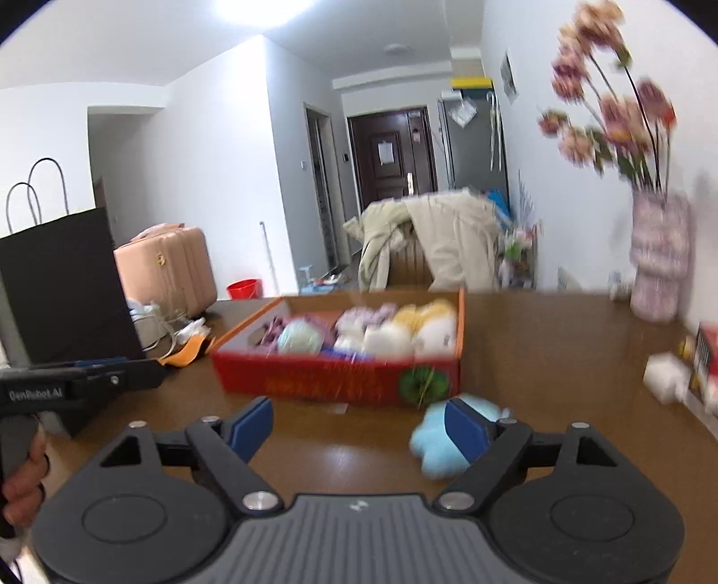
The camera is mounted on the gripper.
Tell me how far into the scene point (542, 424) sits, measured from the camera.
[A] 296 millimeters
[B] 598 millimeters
A
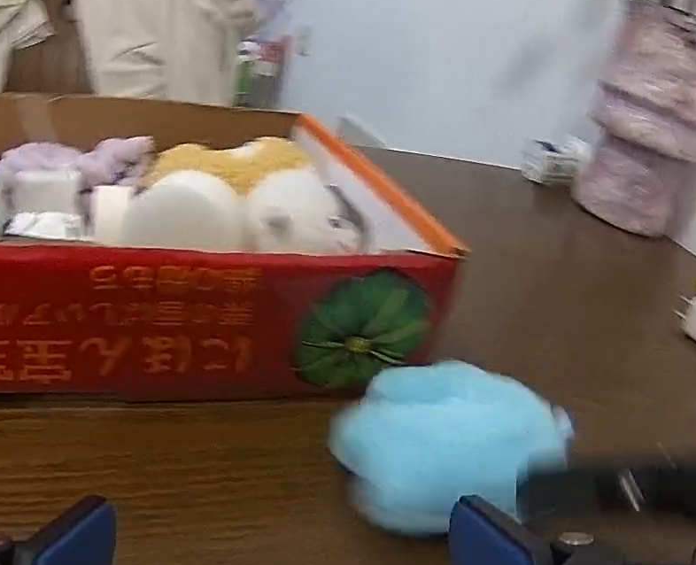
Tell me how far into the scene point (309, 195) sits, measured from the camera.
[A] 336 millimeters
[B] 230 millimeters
A
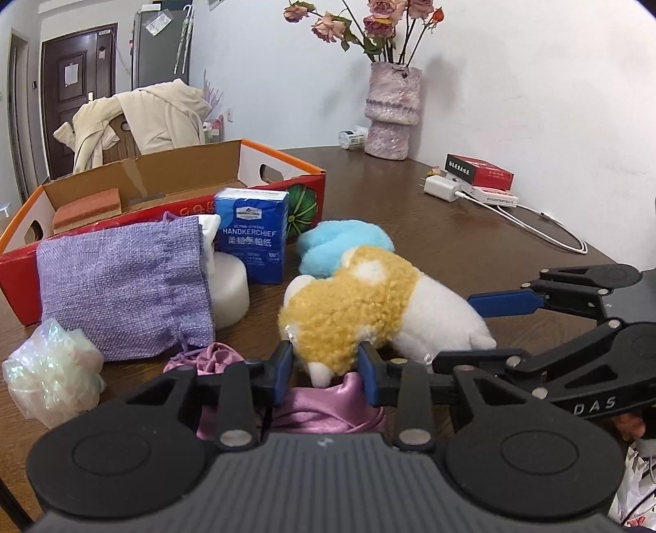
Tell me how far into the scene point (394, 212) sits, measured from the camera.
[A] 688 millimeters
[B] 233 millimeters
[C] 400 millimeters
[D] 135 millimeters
C
